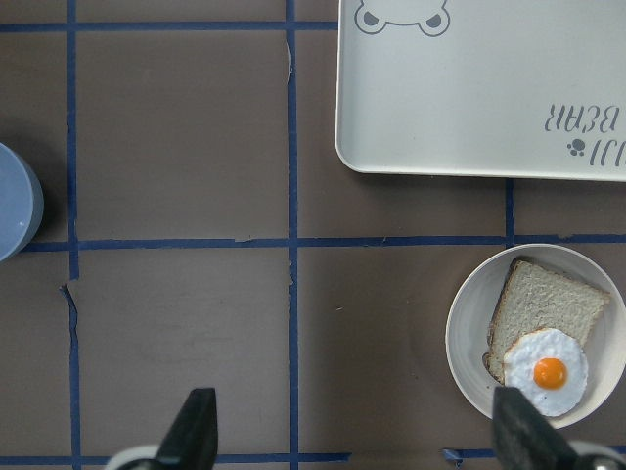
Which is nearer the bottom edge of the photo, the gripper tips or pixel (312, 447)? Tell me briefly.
Pixel (312, 447) is closer to the bottom edge than the gripper tips.
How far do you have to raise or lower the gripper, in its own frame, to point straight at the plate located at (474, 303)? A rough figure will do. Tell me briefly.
It's 5cm down in the gripper's frame.
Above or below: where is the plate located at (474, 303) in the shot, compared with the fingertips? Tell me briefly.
The plate located at (474, 303) appears above the fingertips in the shot.
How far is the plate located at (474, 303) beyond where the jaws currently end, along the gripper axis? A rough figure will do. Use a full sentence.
In the pointing direction, the distance still to close between the jaws and the plate located at (474, 303) is 33cm.
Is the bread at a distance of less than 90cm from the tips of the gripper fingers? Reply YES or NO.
YES
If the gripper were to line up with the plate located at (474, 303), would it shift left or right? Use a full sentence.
Measured against the claw, the plate located at (474, 303) lies right.
